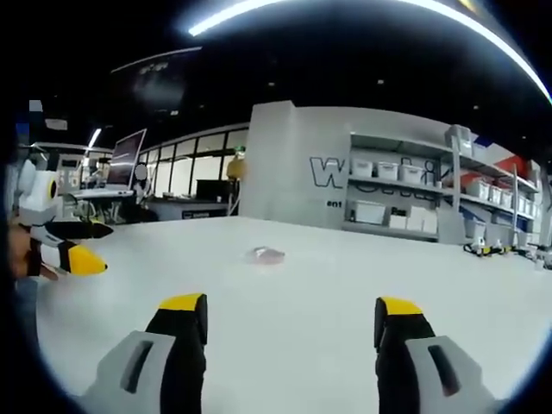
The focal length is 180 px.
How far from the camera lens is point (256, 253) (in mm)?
407

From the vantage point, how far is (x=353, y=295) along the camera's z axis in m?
0.279

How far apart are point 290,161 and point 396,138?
169.3 cm

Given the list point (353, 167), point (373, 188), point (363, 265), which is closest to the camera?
point (363, 265)

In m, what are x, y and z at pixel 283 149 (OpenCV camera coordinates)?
(-0.064, -1.075, 2.848)

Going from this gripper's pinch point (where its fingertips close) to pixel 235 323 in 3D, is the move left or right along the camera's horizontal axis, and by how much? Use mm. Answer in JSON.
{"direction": "left", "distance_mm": 73}

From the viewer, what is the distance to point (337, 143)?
108.20 inches

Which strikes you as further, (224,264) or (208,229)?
(208,229)

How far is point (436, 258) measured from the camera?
510 millimetres

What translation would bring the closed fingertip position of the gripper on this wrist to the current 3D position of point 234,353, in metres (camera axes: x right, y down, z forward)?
(-0.063, 0.079, 0.006)

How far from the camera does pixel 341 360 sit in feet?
0.434

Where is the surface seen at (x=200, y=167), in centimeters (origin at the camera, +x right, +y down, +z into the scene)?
(-221.7, -121.4, 416.6)

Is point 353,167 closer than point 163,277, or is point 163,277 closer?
point 163,277

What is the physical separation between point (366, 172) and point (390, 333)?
242.4 cm

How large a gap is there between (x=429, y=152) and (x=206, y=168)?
4.678 metres

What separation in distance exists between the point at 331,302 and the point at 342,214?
223.1 cm

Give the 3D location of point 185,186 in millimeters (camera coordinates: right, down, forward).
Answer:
(-2738, -762, 4282)

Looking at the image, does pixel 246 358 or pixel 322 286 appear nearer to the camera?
pixel 246 358

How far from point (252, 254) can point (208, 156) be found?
4.397 metres

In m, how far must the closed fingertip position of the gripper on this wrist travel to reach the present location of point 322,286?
0.205

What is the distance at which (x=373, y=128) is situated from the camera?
2548 millimetres

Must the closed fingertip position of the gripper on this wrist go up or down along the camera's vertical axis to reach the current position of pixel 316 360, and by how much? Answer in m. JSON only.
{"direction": "down", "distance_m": 0.088}

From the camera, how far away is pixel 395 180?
6.609 feet

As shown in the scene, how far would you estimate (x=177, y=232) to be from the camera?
1.868 ft

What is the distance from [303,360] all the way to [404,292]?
0.257 metres

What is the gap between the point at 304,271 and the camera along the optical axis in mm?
382

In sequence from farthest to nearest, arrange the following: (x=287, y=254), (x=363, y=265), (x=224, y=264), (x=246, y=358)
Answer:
(x=287, y=254) > (x=363, y=265) > (x=224, y=264) > (x=246, y=358)
